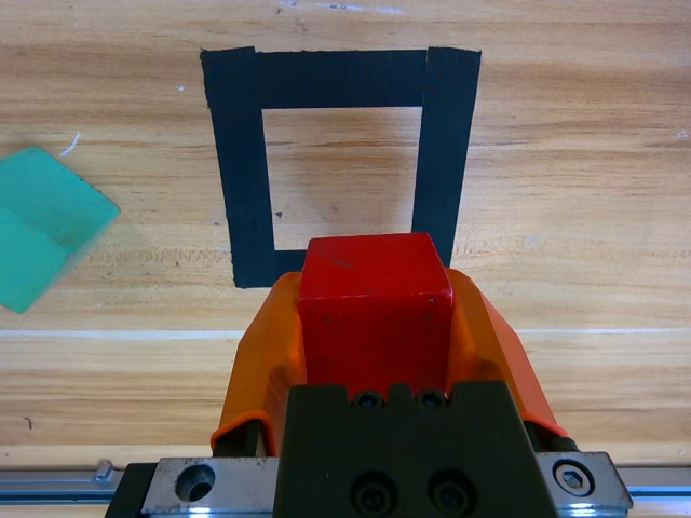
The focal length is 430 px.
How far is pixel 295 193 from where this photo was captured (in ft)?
0.595

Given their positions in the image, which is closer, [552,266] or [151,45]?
[151,45]

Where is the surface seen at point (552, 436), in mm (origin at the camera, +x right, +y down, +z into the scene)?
(40, 34, 81)

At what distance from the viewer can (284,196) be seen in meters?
0.182

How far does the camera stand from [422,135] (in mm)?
169

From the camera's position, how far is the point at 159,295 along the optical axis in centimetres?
20.7

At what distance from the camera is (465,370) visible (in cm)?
10.0

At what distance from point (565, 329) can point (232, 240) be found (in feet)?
0.569

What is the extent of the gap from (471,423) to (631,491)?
280 millimetres

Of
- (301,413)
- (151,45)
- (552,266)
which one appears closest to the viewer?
(301,413)

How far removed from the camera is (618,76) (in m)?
0.158

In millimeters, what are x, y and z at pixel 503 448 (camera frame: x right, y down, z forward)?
(25, 30, 67)

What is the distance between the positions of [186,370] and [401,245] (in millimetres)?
160

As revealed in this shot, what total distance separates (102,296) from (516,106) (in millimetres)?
206

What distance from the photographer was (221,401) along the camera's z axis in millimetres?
245

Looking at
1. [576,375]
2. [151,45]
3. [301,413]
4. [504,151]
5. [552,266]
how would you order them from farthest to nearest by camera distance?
[576,375]
[552,266]
[504,151]
[151,45]
[301,413]

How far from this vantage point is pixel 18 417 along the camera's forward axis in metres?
0.250

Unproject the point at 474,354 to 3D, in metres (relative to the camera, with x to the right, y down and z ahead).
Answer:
(0.029, 0.021, 0.095)

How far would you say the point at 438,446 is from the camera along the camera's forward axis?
0.068m

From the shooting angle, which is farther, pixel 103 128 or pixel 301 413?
pixel 103 128

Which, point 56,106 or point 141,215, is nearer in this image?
point 56,106

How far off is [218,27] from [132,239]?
99 mm

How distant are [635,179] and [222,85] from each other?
17.4cm
